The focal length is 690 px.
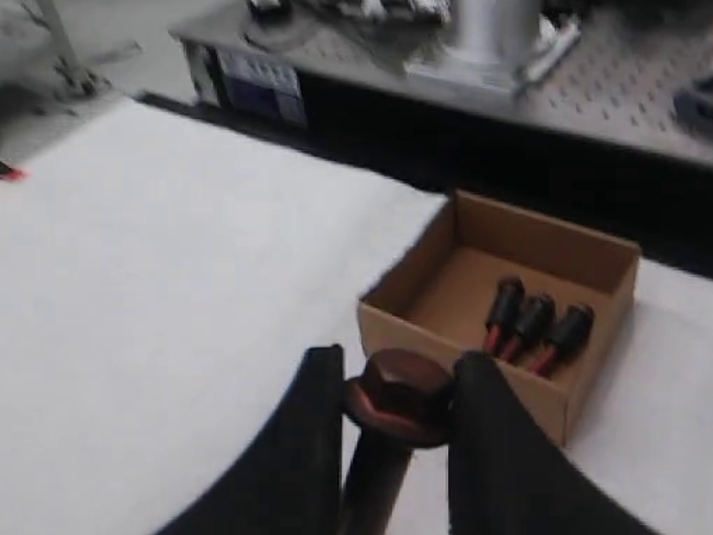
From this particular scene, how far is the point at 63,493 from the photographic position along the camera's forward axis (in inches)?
18.06

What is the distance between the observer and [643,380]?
46.9 cm

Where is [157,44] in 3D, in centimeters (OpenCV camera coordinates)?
(-92.1, -103.8, 316.3)

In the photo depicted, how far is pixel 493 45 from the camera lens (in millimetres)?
676

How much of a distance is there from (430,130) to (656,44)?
0.941 feet

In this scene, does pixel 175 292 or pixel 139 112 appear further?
pixel 139 112

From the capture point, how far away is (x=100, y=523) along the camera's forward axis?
0.44 meters

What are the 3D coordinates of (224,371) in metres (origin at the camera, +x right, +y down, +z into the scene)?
(-0.097, 0.077, 0.520)

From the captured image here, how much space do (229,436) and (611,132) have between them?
418mm

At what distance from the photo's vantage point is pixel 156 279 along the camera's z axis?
612 millimetres

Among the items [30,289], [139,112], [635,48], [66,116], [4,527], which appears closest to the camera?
[4,527]

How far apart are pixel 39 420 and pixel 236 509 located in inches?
18.97

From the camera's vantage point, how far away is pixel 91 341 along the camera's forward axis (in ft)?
1.84

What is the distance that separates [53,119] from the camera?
2.68 metres

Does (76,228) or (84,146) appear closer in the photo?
(76,228)

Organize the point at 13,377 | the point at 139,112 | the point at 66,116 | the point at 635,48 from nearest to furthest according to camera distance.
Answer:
the point at 13,377, the point at 635,48, the point at 139,112, the point at 66,116

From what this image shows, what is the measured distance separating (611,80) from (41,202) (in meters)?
0.60

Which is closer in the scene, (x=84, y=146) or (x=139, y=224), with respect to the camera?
(x=139, y=224)

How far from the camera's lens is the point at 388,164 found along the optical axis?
2.447 feet

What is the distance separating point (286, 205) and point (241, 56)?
25.0 centimetres

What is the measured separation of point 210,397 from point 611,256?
1.018ft

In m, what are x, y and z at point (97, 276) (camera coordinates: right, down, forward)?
(-0.228, 0.007, 0.622)

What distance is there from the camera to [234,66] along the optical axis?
2.729 feet
